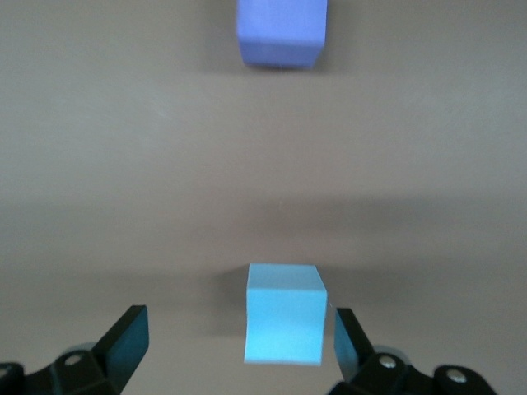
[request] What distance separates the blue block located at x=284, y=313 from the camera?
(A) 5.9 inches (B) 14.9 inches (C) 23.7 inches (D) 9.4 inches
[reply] D
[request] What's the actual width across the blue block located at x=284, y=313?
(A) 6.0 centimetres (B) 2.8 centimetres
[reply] A
